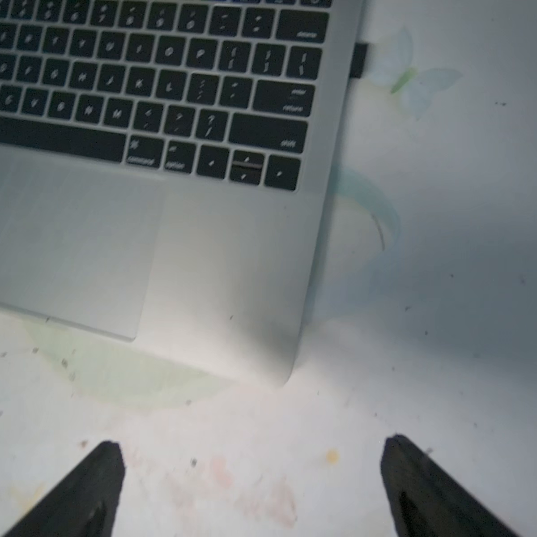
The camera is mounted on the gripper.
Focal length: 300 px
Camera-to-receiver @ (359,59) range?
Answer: 16.1 centimetres
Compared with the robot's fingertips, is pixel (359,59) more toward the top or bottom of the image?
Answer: top
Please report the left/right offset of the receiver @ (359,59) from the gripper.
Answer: 6.0 centimetres right
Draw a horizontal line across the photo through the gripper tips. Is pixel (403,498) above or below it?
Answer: below
